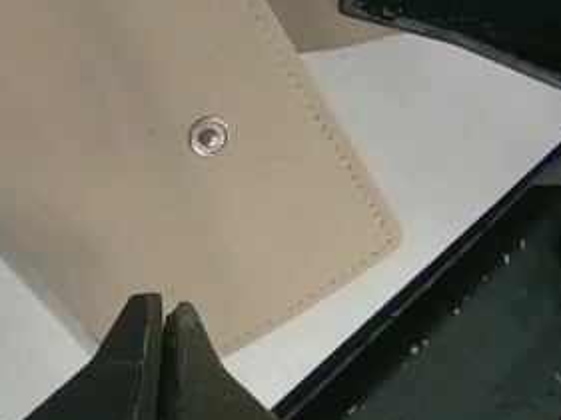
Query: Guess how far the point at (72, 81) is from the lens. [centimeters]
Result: 15.7
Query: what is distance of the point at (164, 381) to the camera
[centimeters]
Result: 10.3
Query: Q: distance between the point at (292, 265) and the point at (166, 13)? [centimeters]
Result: 6.7
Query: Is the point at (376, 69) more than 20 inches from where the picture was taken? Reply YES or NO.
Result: NO
